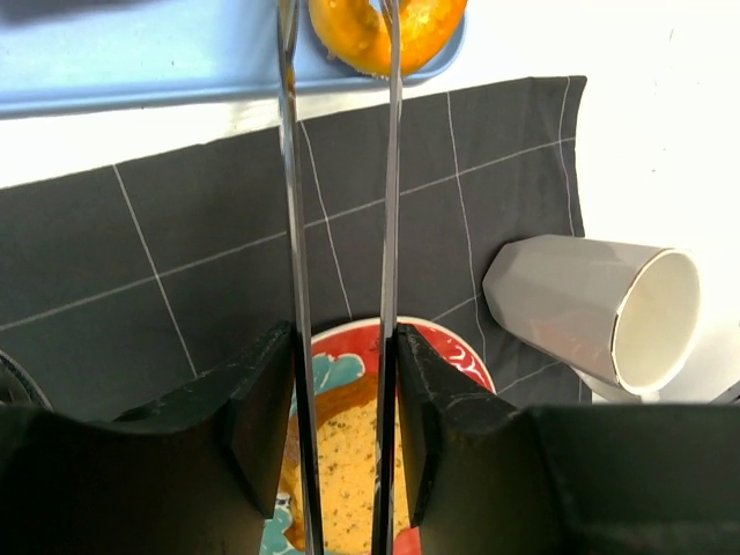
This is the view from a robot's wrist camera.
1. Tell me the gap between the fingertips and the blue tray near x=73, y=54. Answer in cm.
About 17.2cm
